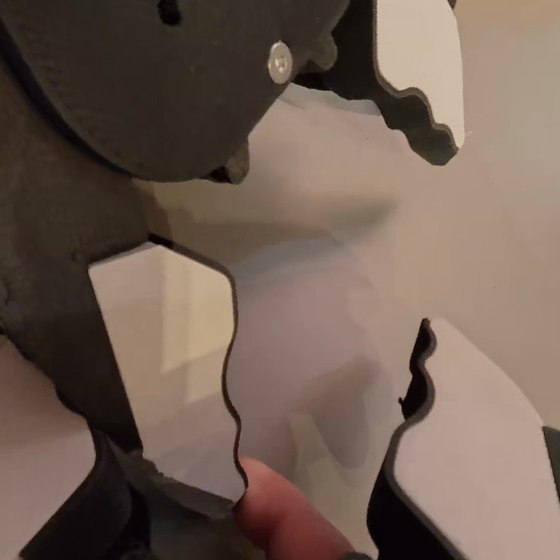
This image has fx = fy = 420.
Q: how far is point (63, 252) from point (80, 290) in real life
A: 0.006 m.
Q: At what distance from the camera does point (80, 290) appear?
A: 0.063 m.
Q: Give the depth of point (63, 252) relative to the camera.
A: 0.060 m.
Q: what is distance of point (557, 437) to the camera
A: 0.081 m.
